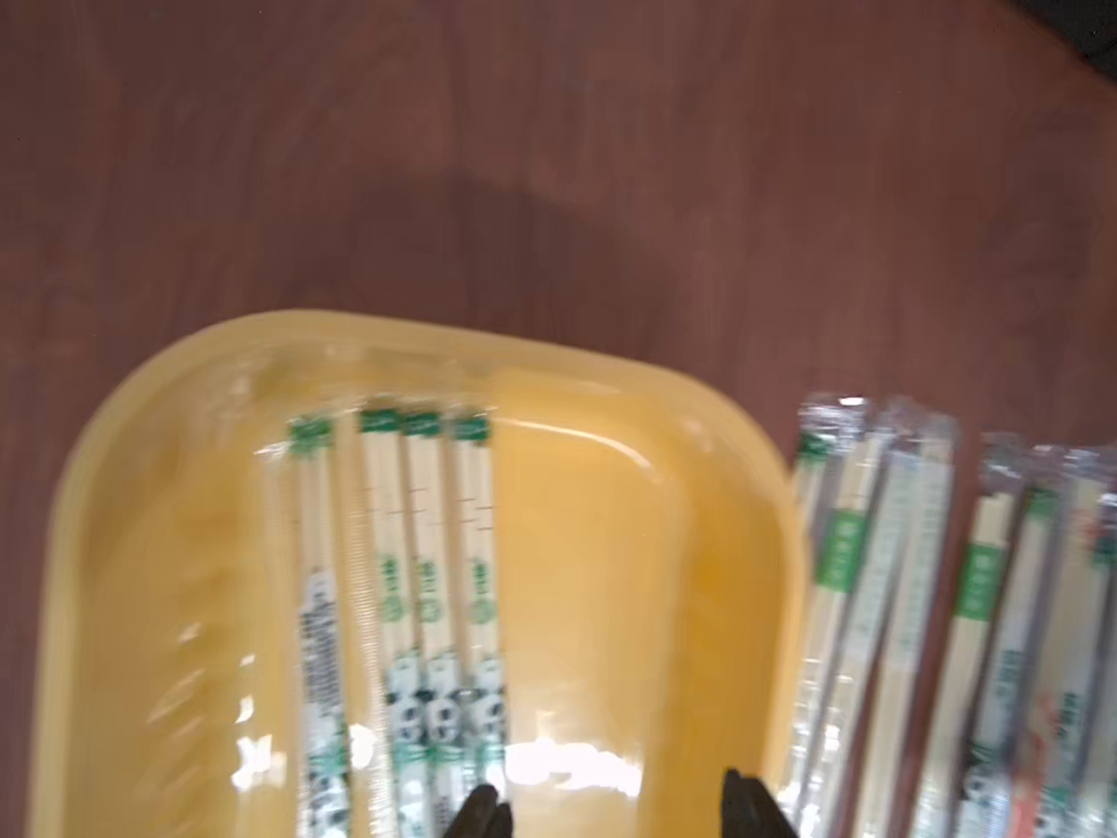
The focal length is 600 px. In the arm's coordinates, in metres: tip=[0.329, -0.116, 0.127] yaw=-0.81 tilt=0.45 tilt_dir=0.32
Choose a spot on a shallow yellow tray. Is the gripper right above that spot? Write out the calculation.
Shallow yellow tray: at (649, 538)
Where the gripper would land: (562, 590)
Offset right in the picture ≈ 0.030 m
Offset up in the picture ≈ 0.016 m
Picture right, in the arm's axes = (cos(yaw), sin(yaw)) = (cos(-0.81), sin(-0.81)) = (0.689, -0.724)
Picture up, in the arm's axes = (-sin(yaw), cos(yaw)) = (0.724, 0.689)
Move = offset right × picture right + offset up × picture up = 0.030 × (0.689, -0.724) + 0.016 × (0.724, 0.689) = (0.032, -0.011) m
New position = tip + move = (0.329, -0.116) + (0.032, -0.011) = (0.361, -0.127) m
Distance to move = √(0.032² + (-0.011)²) = 0.034 m
Lined up (within 0.02 m)? 0.034 ≥ 0.02, so no
